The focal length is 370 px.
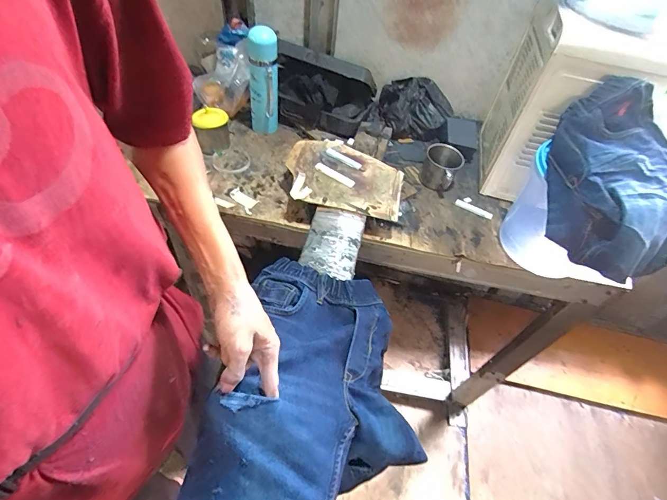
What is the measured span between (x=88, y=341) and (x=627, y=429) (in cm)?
185.3

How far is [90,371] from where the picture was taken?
273 mm

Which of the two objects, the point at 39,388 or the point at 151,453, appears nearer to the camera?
the point at 39,388

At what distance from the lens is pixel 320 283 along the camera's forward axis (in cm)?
57.8

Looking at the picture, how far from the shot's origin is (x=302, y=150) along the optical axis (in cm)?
79.8

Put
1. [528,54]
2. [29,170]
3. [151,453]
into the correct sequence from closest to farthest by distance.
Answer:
[29,170]
[151,453]
[528,54]

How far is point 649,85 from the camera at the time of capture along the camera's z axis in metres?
0.59

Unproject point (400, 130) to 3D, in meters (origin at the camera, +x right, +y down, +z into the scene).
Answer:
(0.171, -0.302, 0.947)

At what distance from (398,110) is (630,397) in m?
1.51

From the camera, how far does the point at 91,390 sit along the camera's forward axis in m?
0.28

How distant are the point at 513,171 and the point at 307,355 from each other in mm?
603

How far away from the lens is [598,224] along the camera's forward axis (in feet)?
1.76

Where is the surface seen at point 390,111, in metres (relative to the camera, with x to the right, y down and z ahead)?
(0.142, -0.343, 0.927)

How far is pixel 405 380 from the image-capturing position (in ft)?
4.65

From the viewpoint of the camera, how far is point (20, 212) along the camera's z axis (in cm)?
21.1

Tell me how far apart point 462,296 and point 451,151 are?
35.09 inches

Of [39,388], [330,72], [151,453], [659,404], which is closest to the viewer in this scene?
[39,388]

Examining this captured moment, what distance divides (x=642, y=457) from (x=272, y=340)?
5.499 feet

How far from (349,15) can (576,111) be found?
2.131 feet

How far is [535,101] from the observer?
68.9cm

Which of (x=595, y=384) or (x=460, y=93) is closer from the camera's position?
(x=460, y=93)

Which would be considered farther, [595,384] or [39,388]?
[595,384]

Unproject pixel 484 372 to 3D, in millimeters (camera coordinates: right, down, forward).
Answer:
(465, 376, 1146)
